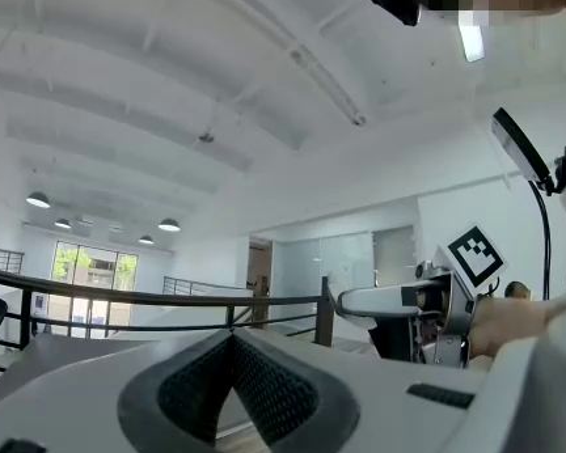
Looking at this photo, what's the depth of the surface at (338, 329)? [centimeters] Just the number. 448.7
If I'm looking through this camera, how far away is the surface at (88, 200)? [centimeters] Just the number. 452.8
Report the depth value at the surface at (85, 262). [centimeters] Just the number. 442.5
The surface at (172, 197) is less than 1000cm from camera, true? yes
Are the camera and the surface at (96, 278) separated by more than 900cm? no
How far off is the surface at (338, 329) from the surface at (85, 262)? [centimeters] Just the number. 786.8
